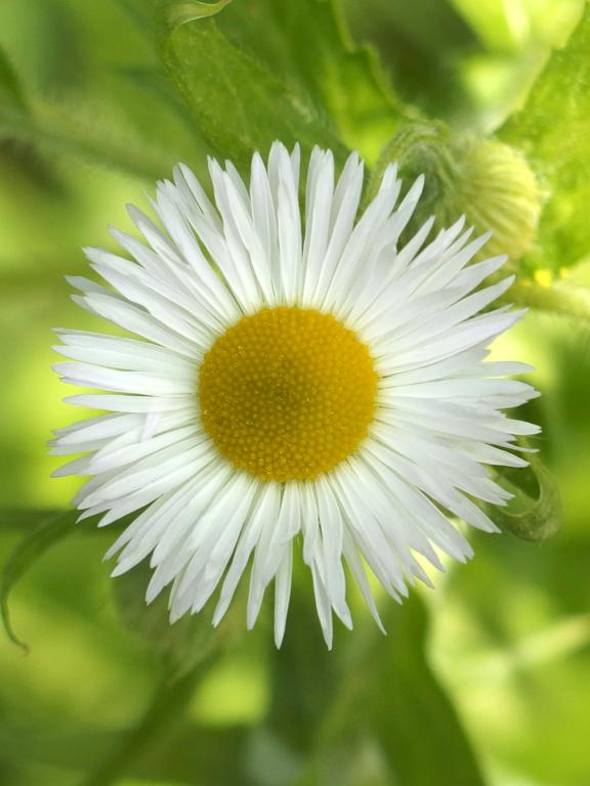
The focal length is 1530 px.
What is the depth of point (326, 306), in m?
0.05
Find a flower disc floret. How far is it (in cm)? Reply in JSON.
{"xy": [287, 394], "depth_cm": 5.3}
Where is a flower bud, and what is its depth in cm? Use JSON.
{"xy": [472, 184], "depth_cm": 5.7}
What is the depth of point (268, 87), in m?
0.06
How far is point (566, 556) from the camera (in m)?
0.08
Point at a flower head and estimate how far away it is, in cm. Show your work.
Location: (290, 389)
Endpoints: (118, 573), (458, 221)
Size in the image = sqrt((458 - 118)**2 + (573 - 221)**2) = 489 px
Actual size ~ 1.7 cm
Distance from the camera = focal length * actual size / size in the image = 1530 * 1.7 / 489 = 5.3 cm
